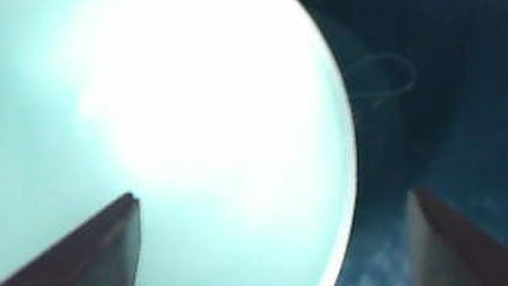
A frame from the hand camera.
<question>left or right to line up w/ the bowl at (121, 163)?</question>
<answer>left</answer>
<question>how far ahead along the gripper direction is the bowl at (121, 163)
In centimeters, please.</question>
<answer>9.0 cm</answer>
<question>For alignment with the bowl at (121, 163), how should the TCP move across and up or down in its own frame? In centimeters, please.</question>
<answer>left by 4.8 cm and down by 4.4 cm</answer>
